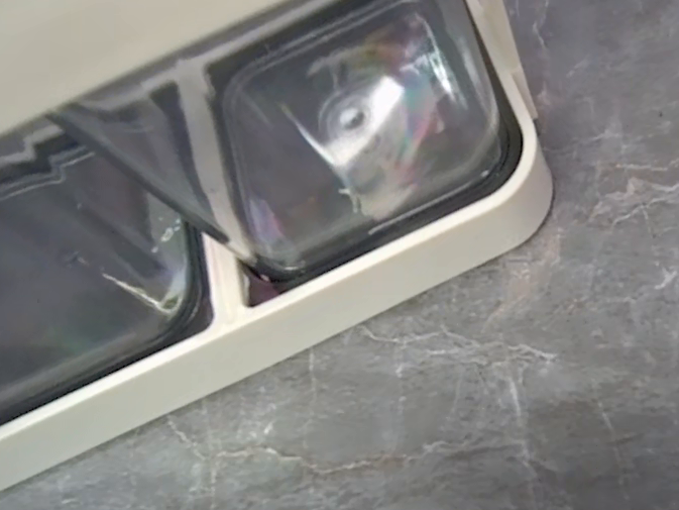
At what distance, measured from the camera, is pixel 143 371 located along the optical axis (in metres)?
0.170

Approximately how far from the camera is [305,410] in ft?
0.557

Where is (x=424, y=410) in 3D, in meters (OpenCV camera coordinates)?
(0.020, 0.034, 0.156)

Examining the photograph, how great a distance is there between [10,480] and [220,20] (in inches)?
5.45

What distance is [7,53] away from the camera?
10.3cm

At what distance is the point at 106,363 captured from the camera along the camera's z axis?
187mm

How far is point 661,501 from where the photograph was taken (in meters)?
0.124

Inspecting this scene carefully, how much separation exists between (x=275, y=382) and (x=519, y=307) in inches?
2.48

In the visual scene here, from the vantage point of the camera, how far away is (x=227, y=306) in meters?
0.166

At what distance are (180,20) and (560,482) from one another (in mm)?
103

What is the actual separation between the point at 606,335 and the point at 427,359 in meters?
0.043

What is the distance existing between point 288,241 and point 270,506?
57 mm

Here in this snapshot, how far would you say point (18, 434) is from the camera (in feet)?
0.599

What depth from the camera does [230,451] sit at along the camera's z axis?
0.174 meters

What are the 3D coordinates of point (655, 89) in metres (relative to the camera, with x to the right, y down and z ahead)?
(0.081, -0.040, 0.165)

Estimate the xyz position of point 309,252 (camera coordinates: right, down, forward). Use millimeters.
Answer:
(-5, 0, 168)

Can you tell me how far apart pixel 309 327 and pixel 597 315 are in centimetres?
6.9

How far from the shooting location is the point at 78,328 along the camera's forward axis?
0.606ft
